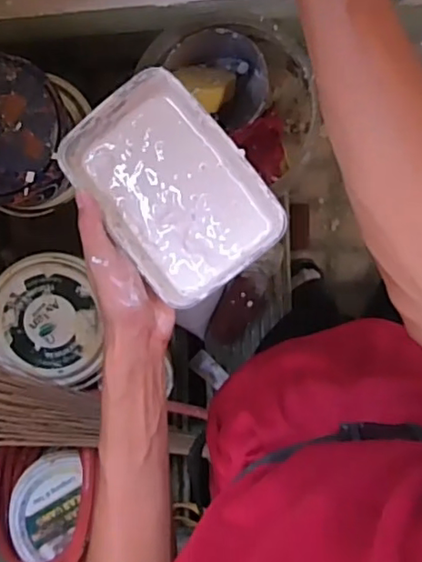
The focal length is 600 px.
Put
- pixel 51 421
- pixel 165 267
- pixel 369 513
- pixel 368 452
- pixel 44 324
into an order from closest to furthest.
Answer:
pixel 369 513 → pixel 368 452 → pixel 165 267 → pixel 51 421 → pixel 44 324

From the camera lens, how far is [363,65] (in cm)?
34.4

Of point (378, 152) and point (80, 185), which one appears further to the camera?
point (80, 185)

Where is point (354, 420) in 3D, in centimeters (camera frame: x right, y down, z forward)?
(10.7, 10.5, 46.2)

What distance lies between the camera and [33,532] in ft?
2.574

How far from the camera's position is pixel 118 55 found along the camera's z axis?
3.355 ft

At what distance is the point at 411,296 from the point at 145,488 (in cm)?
23.6

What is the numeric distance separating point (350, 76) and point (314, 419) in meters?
0.256

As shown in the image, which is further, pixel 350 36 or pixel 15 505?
pixel 15 505

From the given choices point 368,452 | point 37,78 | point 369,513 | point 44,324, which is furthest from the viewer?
point 44,324

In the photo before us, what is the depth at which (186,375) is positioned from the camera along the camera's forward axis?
97.5 centimetres

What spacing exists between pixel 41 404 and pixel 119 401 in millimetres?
290

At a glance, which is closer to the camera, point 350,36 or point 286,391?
point 350,36

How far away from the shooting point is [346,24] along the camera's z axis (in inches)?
13.38

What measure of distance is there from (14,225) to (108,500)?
1.974ft

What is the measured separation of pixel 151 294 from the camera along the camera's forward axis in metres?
0.458

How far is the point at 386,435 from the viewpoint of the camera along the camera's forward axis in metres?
0.444

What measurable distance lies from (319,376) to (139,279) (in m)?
0.166

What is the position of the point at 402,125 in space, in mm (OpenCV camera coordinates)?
(108, -88, 341)

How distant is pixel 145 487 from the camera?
44.5 centimetres

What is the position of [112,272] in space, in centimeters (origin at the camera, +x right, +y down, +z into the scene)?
(-7.2, -0.6, 43.1)

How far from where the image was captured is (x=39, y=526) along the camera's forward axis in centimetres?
78.8

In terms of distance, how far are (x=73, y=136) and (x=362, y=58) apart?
0.750ft
